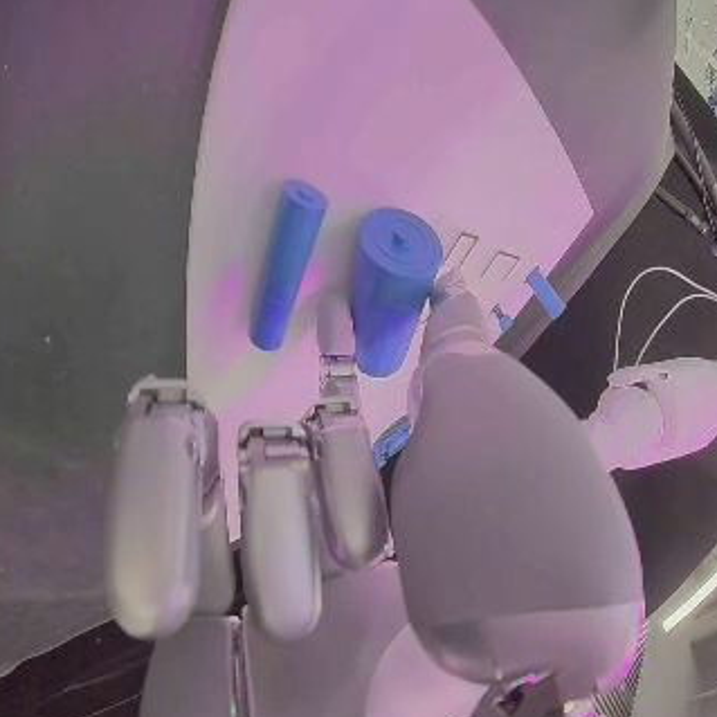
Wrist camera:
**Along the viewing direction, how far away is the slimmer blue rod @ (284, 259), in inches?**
3.6 in.

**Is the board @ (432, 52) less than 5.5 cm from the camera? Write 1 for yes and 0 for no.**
0

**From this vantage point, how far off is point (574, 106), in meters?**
0.132 m.

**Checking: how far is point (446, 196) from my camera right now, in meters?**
0.132 m.

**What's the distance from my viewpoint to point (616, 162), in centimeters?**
22.3 cm.

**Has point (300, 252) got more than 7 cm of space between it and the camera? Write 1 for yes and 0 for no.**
1

